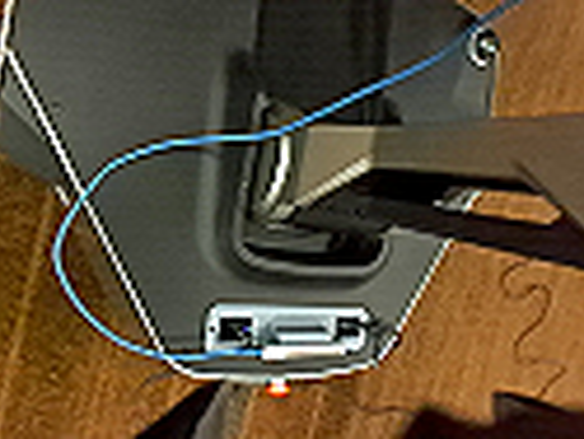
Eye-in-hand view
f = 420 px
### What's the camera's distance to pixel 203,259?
43.7 centimeters

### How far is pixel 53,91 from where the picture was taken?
37.6 centimeters

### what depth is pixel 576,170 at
19.8 centimeters

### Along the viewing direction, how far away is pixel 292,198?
38.4 centimeters

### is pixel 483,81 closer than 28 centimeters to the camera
no

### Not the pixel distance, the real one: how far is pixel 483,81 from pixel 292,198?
45.4 centimeters

